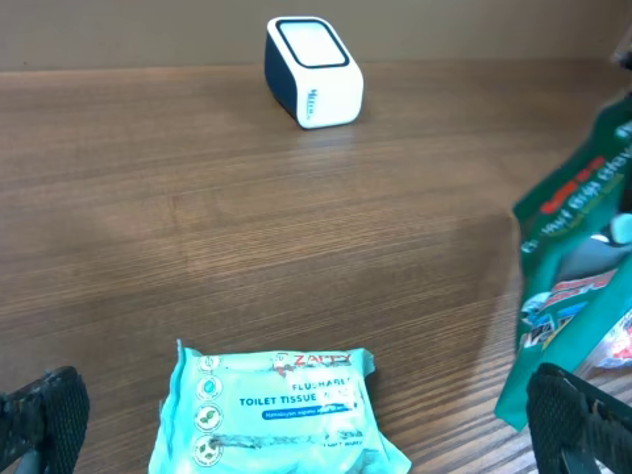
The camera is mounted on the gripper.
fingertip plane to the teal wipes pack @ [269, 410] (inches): 3.4
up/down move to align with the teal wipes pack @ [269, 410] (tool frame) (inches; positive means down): 4.1
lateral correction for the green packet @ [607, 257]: right
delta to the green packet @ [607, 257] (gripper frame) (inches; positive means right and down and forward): [7.2, 2.1, 6.2]
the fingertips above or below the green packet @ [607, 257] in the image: below
